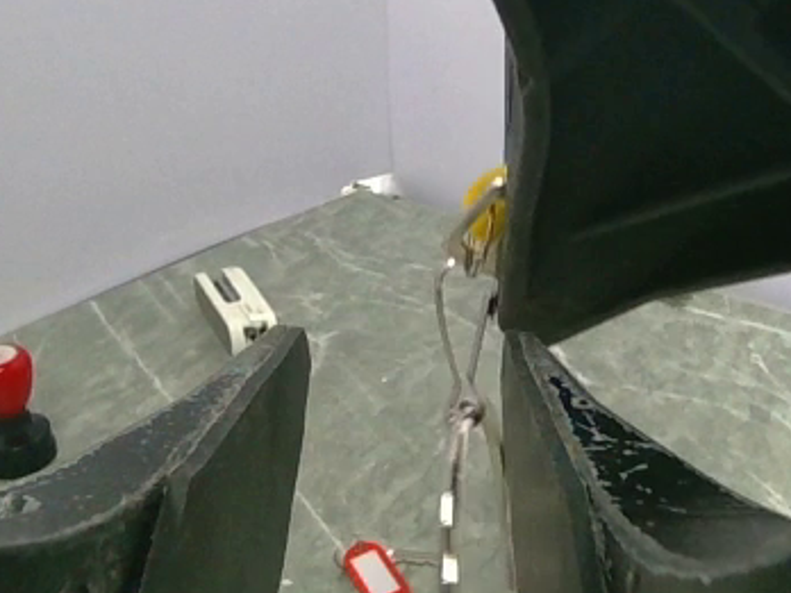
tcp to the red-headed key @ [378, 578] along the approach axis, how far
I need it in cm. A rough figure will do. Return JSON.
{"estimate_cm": 8}
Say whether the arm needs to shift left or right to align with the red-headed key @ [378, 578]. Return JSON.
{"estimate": "left"}
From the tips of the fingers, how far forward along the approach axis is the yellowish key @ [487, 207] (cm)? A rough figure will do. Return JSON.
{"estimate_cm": 2}
